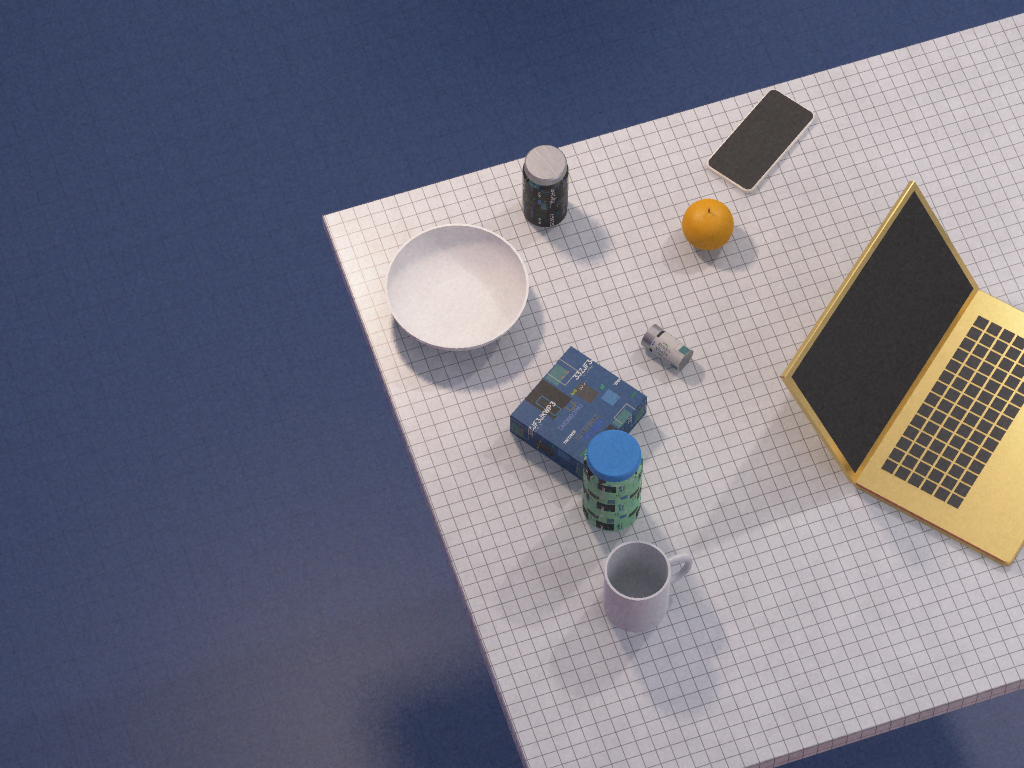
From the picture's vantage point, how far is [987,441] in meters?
5.10

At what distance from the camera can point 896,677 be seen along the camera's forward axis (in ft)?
16.25

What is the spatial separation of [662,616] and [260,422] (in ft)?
4.22

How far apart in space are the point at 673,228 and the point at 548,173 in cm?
20.5

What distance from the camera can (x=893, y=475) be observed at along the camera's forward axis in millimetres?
5075

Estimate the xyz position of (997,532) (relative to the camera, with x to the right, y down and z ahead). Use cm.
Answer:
(61.4, 18.8, 503.6)

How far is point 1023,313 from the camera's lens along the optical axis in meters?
5.19

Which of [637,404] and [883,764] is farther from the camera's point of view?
[883,764]

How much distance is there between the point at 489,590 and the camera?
501.0cm

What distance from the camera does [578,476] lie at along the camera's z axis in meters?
5.08

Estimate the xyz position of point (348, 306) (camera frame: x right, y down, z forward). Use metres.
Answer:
(-0.255, -0.121, 6.208)

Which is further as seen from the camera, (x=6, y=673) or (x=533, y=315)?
(x=6, y=673)

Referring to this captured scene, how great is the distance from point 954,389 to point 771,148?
431 mm

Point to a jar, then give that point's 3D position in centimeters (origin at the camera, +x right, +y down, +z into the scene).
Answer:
(612, 481), at (12.4, 12.1, 492.8)

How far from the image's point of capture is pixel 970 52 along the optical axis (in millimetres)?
5399

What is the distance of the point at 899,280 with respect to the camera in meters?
5.09

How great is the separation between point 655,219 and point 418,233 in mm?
321

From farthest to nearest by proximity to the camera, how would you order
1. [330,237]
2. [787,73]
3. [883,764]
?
[787,73]
[883,764]
[330,237]
